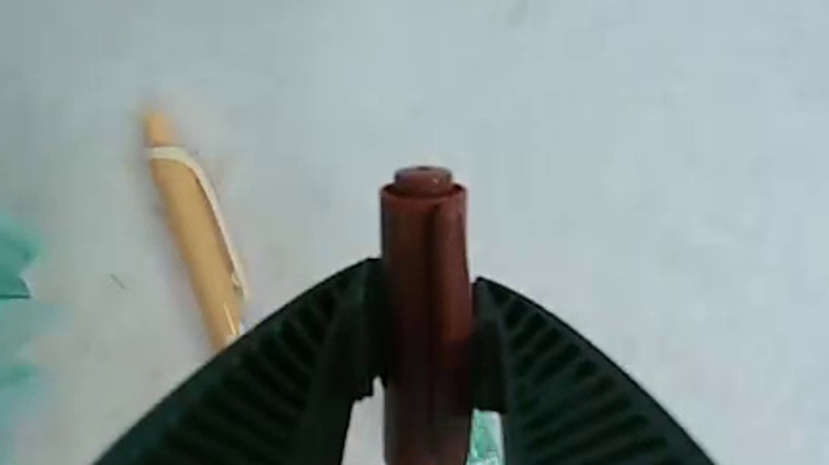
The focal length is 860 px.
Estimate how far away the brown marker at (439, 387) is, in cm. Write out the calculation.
Real size ≈ 1.3 cm
Opposite edges: (386, 389), (470, 387)
Size in the image = √((470 − 386)² + (389 − 387)²) = 84 px
Depth = focal length × real size ÷ size in the image = 860 × 1.3 ÷ 84 = 13.3 cm
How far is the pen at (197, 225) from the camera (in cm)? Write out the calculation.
Real size ≈ 1.4 cm
Opposite edges: (172, 234), (221, 217)
Size in the image = √((221 − 172)² + (234 − 217)²) = 52 px
Depth = focal length × real size ÷ size in the image = 860 × 1.4 ÷ 52 = 23.2 cm
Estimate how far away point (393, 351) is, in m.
0.130
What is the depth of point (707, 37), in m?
0.287
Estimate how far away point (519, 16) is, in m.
0.274
